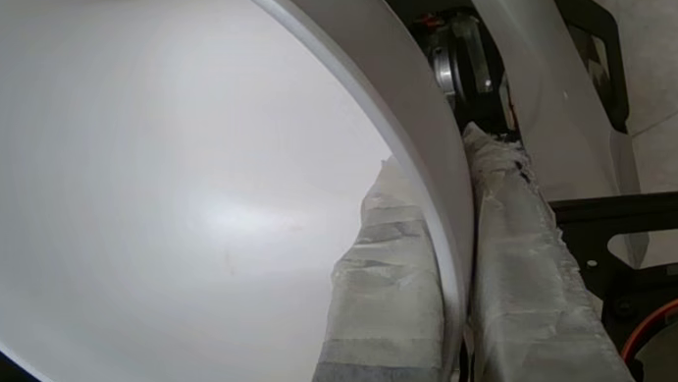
From the camera, how far is point (x=673, y=53)?
Answer:
0.883m
Estimate, in the real 3D scene, the distance from point (x=648, y=179) to point (x=606, y=41).
Answer:
0.412m
distance from camera to point (x=606, y=41)?
Answer:
0.702m
Point (x=454, y=2) — depth?
Answer:
0.696m
Distance of point (x=652, y=78) from the lens?
Answer:
0.911m
How far off is point (x=549, y=80) from whoever took this picture?
Answer:
0.701m
whats closer to the camera point (x=512, y=39) or point (x=648, y=179)
Answer:
point (x=512, y=39)
Distance of point (x=512, y=39) relative to point (x=652, y=78)?
Answer:
0.360m
